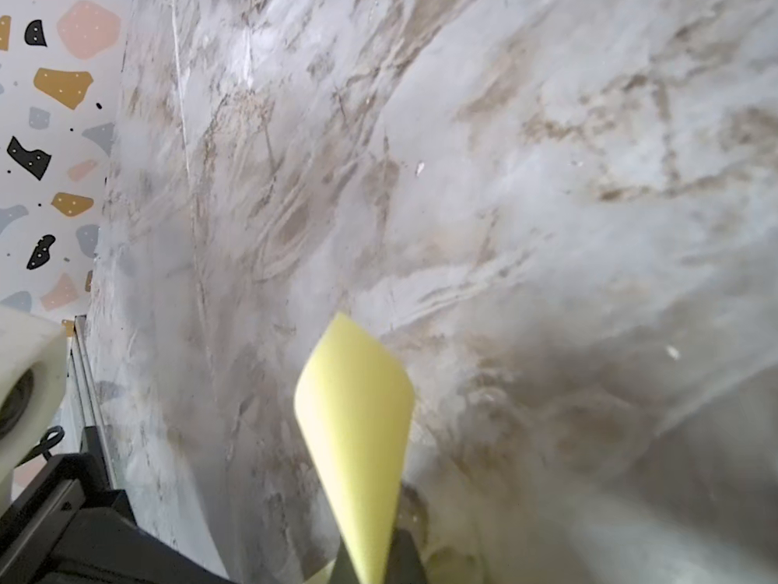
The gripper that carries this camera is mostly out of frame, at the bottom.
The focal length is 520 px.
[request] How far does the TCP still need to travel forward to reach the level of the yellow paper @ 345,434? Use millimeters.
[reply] 11 mm
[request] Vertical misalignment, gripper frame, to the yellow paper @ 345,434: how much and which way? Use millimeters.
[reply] Up: 18 mm
